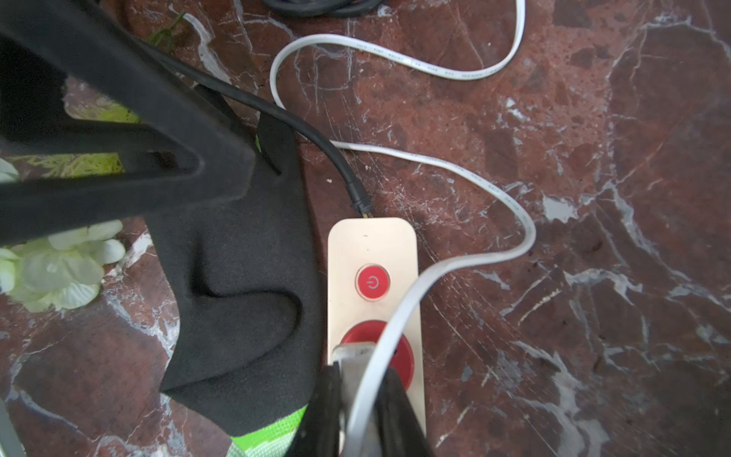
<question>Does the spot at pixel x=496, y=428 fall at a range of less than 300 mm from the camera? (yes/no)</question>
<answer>yes</answer>
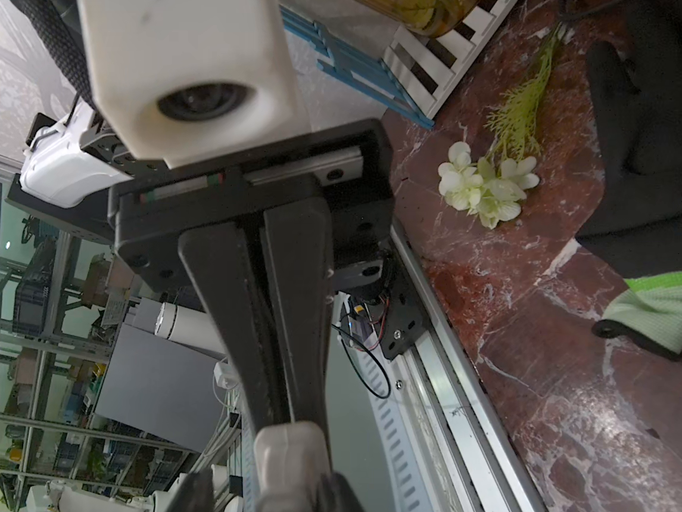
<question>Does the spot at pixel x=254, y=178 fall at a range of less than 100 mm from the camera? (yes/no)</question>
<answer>no</answer>
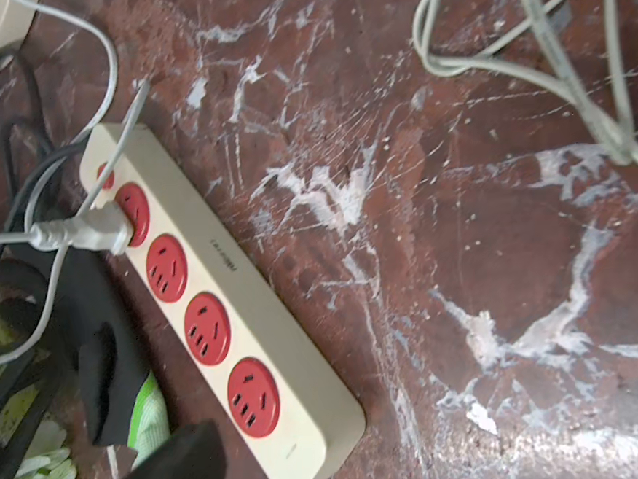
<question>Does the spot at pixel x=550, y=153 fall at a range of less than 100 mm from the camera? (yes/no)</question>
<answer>no</answer>
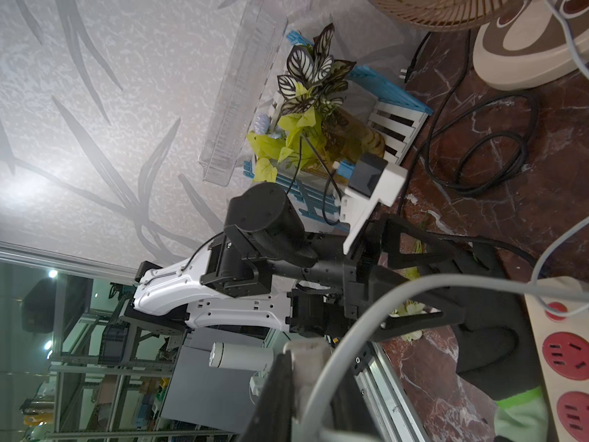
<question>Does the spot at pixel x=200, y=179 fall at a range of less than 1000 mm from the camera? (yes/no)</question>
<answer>yes</answer>
